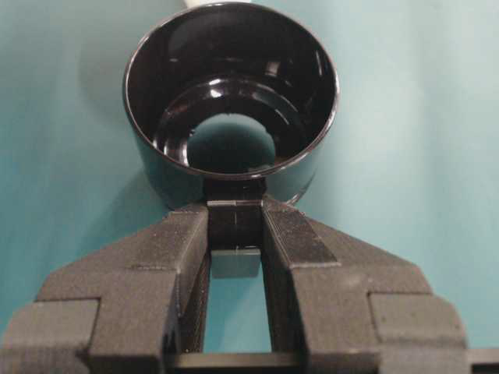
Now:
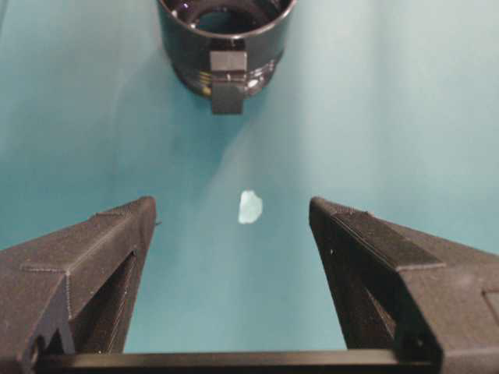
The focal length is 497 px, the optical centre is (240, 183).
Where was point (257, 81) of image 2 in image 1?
hidden
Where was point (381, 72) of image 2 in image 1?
[445, 188]
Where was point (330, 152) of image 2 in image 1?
hidden
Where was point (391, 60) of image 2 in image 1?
[456, 169]
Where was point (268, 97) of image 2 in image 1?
hidden
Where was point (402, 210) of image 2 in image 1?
out of view
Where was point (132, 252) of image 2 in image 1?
on the gripper
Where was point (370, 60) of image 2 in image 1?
[428, 170]
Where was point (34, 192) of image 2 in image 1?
out of view
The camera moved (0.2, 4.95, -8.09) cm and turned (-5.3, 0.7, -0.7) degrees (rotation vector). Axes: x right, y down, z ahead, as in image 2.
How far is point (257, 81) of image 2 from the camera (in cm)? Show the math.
Match in image 1: hidden, so can't triangulate
Estimated depth: about 26.8 cm
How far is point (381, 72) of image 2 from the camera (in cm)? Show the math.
Match in image 1: (445, 188)
Lens distortion: small
Corrected for the turn = (445, 188) rotated by (5.3, -0.7, 0.7) degrees = (439, 144)
Parallax in y = 144 - 72 = 72 px
Pixels from centre = 144 - 183 = -39 px
Depth = (focal length * move down - pixels from centre * move ahead) / parallax = (497 * 4.95 - (-39) * (-8.09)) / 72 = (2460.15 - 315.51) / 72 = 2144.64 / 72 = 29.8 cm
